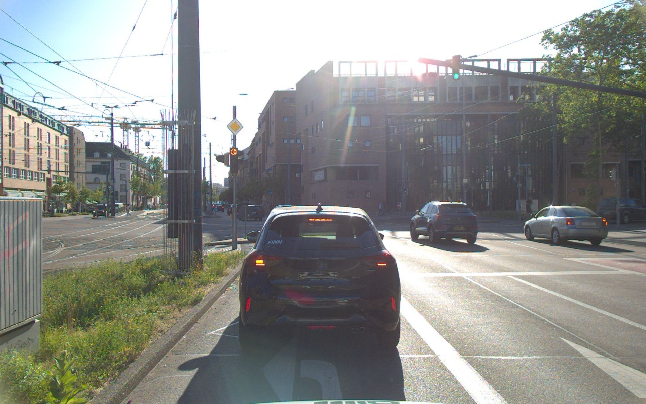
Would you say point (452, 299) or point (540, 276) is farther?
point (540, 276)

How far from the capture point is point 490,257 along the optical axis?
15505 mm

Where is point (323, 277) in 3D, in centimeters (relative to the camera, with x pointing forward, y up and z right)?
(524, -72, -5)

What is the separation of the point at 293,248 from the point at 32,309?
2.41 meters

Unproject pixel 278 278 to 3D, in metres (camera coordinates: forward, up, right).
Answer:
(5.28, -0.73, -0.49)

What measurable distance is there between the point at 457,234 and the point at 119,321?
15.3m

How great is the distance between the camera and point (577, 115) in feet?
133

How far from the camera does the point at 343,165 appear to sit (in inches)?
2946

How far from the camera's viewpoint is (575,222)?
20395 millimetres

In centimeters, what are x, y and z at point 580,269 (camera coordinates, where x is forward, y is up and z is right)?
(1272, -157, 591)

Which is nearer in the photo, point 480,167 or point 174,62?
point 174,62

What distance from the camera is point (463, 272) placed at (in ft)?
39.4

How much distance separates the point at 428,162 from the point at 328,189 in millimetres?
14240

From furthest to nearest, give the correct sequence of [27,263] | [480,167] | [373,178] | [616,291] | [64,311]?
[373,178]
[480,167]
[616,291]
[64,311]
[27,263]

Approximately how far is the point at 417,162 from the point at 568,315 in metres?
66.6

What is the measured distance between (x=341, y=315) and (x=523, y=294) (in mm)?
5231

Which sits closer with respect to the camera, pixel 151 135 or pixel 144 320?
pixel 144 320

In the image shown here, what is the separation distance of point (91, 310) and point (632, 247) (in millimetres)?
18740

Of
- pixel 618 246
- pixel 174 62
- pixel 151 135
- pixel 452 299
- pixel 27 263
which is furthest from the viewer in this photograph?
pixel 151 135

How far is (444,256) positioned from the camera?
51.8ft

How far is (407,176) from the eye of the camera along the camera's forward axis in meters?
66.7

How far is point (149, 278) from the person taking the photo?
958cm

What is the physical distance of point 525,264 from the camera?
13547 millimetres
